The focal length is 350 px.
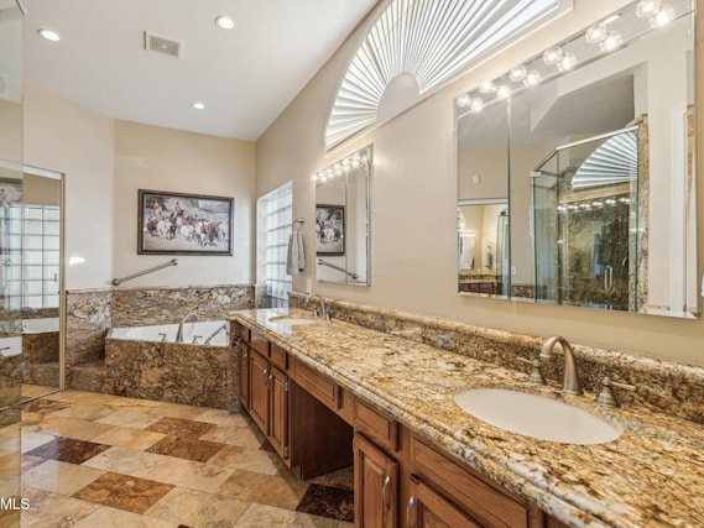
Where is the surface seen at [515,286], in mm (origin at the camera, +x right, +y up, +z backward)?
(657, -90, -1436)

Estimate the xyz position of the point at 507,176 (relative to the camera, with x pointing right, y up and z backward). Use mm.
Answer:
(649, 368, -1485)

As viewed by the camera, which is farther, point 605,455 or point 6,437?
point 6,437

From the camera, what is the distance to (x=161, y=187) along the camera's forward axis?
4073 mm

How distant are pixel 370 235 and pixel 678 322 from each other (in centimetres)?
155

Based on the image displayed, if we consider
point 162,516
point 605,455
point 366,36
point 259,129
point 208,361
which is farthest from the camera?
point 259,129

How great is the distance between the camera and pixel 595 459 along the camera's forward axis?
0.73 meters

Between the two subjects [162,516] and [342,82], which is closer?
[162,516]

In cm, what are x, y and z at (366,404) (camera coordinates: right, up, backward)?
(5, -50, -123)

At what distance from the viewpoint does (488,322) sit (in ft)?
5.00

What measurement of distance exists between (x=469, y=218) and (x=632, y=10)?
0.83 m

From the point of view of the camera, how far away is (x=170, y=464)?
215 cm

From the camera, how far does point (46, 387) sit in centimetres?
331

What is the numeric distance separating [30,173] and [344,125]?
302cm

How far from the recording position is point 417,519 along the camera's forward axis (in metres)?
1.01

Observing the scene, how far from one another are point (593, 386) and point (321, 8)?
2.45 meters

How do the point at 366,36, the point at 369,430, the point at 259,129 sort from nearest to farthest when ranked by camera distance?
the point at 369,430
the point at 366,36
the point at 259,129

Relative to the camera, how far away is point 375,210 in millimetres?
2257

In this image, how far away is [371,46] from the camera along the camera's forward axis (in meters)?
2.30

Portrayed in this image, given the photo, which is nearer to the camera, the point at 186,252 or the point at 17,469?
the point at 17,469

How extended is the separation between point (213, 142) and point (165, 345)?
2.62 m

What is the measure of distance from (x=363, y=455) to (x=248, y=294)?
3582 millimetres

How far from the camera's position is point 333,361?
1.42 m
